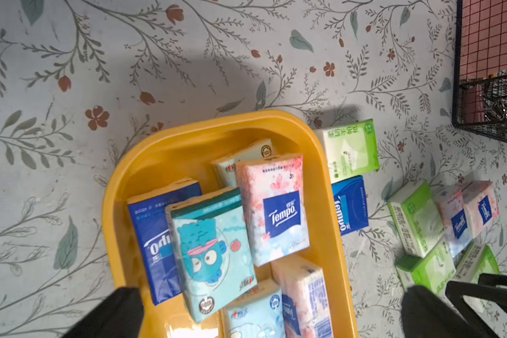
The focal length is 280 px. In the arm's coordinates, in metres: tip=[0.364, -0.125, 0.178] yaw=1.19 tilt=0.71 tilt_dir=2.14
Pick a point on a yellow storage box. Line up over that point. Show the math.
Yellow storage box: at (128, 169)
Spot straight below the gripper: (199, 239)
Gap right in the image ≈ -0.044 m
Gap up in the image ≈ 0.043 m
Image right, in the arm's axes = (cos(yaw), sin(yaw)) = (cos(1.19), sin(1.19)) = (0.372, 0.928)
Image up, in the arm's axes = (-sin(yaw), cos(yaw)) = (-0.928, 0.372)
Move = gap right · image right + gap up · image up = -0.044 · (0.372, 0.928) + 0.043 · (-0.928, 0.372) = (-0.056, -0.025) m
Goal = tip + move = (0.364, -0.125) + (-0.056, -0.025) = (0.308, -0.150) m
Distance to move = √((-0.056)² + (-0.025)²) = 0.061 m
Lined up before the move (within 0.02 m)? 0.061 ≥ 0.02, so no
